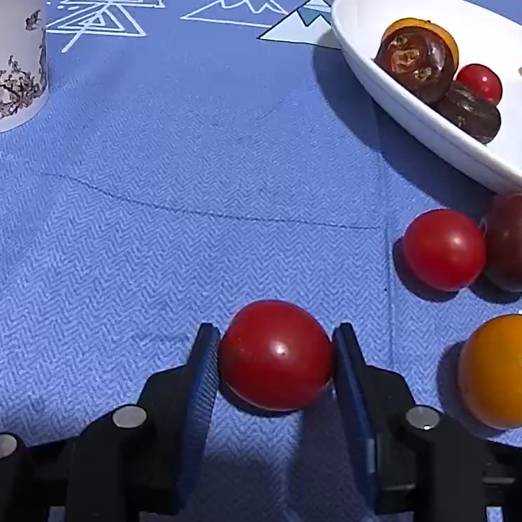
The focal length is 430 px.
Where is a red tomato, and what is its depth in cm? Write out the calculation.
Pixel: (274, 352)
Edges: (227, 329), (326, 385)
Apparent size = sqrt((326 - 227)^2 + (385 - 329)^2) = 114 px
Real size ≈ 3.1 cm
Depth = focal length * real size / apparent size = 430 * 3.1 / 114 = 11.7 cm
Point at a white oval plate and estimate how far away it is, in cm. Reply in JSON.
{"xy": [492, 40], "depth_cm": 30.8}
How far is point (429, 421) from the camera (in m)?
0.075
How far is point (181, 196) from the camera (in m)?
0.170
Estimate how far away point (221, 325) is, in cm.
13.5
